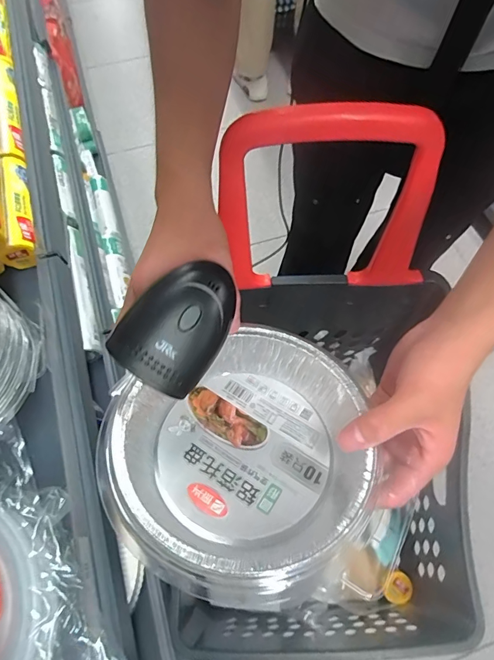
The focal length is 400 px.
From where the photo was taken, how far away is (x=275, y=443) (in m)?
0.307

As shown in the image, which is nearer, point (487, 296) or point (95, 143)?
point (487, 296)

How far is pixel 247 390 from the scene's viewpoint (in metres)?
0.335

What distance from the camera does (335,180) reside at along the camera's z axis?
2.207ft

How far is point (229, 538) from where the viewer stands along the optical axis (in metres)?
0.259

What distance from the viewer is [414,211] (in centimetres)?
44.7

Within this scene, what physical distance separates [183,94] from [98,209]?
0.897 meters

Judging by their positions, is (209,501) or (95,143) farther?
(95,143)

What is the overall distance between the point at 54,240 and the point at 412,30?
521 mm

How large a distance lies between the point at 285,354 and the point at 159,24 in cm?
31.8

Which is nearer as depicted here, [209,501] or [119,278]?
[209,501]

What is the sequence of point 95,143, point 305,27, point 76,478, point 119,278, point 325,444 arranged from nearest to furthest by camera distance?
1. point 325,444
2. point 76,478
3. point 305,27
4. point 119,278
5. point 95,143

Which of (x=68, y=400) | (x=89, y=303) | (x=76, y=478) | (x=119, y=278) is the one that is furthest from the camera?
(x=119, y=278)

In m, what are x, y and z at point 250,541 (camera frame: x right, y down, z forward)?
(0.002, 0.139, 0.260)

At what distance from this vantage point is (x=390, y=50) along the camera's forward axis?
1.473 feet

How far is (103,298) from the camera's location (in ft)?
2.634

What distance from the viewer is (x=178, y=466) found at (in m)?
0.288

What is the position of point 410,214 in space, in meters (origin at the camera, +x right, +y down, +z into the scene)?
(0.187, -0.132, 0.452)

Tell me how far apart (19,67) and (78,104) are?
676 mm

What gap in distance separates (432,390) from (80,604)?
345 millimetres

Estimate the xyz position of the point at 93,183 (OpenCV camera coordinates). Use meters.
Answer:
(-0.465, -0.442, 1.200)

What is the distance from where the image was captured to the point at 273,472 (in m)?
0.292

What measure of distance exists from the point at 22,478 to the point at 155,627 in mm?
328
